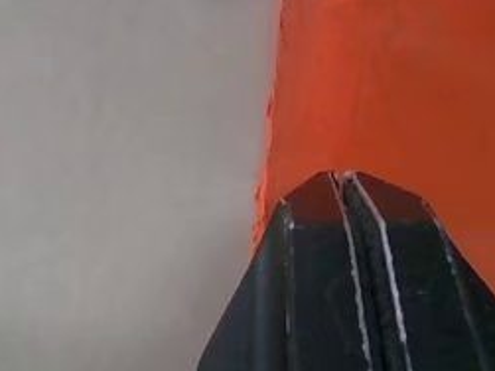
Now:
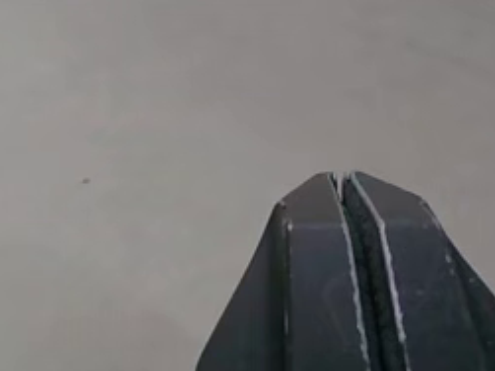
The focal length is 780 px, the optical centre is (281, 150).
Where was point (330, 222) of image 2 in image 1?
on the gripper
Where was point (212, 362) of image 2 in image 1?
on the gripper
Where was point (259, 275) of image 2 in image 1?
on the gripper
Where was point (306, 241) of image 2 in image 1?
on the gripper
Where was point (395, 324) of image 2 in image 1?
on the gripper
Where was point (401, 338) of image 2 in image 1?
on the gripper
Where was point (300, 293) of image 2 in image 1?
on the gripper
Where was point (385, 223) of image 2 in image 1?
on the gripper
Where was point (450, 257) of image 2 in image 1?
on the gripper
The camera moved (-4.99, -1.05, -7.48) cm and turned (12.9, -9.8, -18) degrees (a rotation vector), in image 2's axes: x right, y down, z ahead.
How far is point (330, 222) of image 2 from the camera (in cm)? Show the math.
In image 1: it moves with the camera, so can't triangulate
Estimated depth ~ 7.7 cm
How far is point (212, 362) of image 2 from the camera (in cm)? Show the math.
In image 1: it moves with the camera, so can't triangulate
Estimated depth ~ 6.7 cm
